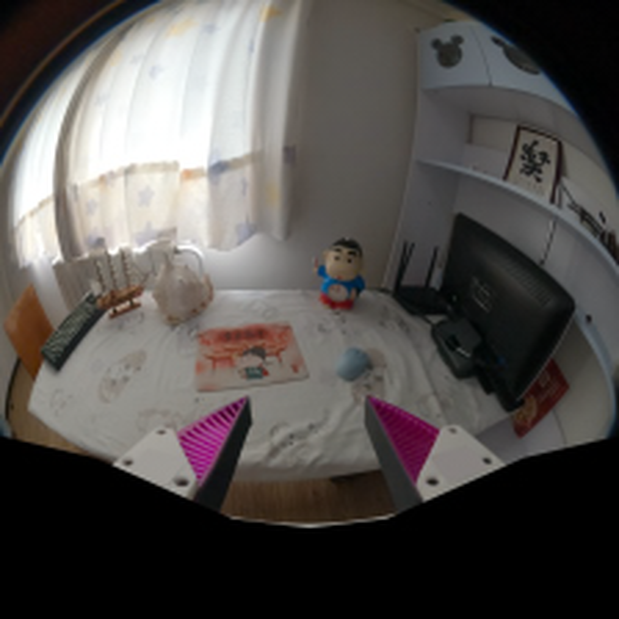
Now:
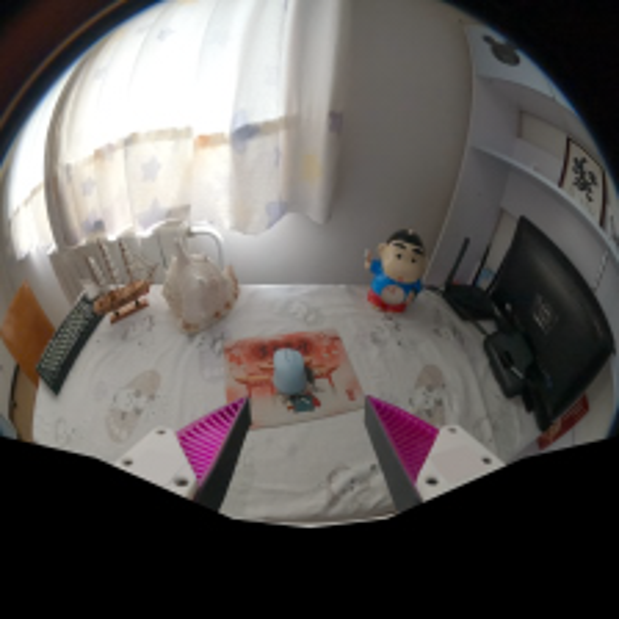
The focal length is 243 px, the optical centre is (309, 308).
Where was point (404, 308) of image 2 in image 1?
[351, 305]
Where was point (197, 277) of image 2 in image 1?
[178, 277]
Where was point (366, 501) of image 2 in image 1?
[304, 456]
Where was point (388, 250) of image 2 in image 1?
[330, 254]
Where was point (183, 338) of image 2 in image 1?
[167, 328]
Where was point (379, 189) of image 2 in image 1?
[333, 209]
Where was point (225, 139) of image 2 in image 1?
[203, 173]
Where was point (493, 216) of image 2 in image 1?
[445, 223]
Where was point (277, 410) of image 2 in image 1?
[234, 377]
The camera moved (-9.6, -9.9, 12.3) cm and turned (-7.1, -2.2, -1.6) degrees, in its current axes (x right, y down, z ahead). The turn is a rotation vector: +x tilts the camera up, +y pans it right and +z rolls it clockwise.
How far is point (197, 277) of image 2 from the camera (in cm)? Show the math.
In image 1: (178, 277)
Lens distortion: too large to triangulate
Estimated depth: about 46.0 cm
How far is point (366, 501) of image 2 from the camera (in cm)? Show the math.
In image 1: (304, 456)
Lens distortion: too large to triangulate
Estimated depth: about 29.6 cm
